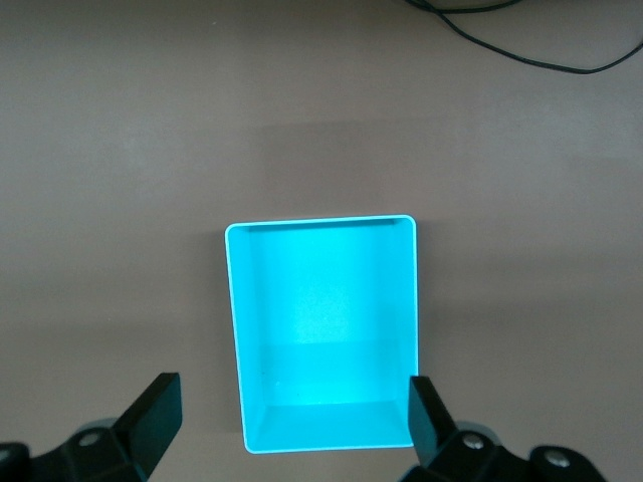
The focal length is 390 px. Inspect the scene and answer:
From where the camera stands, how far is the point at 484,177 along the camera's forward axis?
0.565 metres

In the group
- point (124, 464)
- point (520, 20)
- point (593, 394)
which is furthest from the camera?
point (593, 394)

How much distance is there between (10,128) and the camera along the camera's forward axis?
0.564 metres

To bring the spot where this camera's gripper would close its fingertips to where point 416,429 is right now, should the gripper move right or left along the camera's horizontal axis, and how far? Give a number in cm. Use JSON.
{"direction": "right", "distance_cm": 4.3}

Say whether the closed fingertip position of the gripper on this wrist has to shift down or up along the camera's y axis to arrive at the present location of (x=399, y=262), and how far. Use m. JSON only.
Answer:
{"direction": "up", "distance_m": 0.031}

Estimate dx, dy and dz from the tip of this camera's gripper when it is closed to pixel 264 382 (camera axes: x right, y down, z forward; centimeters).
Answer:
(-8.1, 15.6, 43.6)

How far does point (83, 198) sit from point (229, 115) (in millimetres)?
252

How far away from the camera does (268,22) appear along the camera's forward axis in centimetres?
54.0

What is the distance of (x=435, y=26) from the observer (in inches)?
21.21

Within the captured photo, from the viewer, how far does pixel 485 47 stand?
21.32 inches

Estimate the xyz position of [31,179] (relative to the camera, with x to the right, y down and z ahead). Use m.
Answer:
(-0.435, -0.094, 0.573)

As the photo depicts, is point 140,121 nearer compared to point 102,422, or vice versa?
point 140,121

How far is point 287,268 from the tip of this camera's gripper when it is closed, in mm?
418

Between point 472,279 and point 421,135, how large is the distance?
228 millimetres

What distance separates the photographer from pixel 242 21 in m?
0.541

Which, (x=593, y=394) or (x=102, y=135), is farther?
(x=593, y=394)

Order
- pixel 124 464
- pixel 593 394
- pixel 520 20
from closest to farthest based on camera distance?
pixel 124 464
pixel 520 20
pixel 593 394

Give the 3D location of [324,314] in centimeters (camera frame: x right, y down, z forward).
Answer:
(0.0, 10.9, 58.8)

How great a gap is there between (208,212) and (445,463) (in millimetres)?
530

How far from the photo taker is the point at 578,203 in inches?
22.36

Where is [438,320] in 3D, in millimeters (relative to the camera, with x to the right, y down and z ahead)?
(175, 119, 592)

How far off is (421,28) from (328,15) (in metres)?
0.132

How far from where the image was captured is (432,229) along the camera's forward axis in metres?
0.575

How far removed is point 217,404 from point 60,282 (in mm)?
307

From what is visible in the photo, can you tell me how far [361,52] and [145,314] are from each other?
19.86 inches

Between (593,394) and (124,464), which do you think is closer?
(124,464)

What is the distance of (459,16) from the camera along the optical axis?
21.13 inches
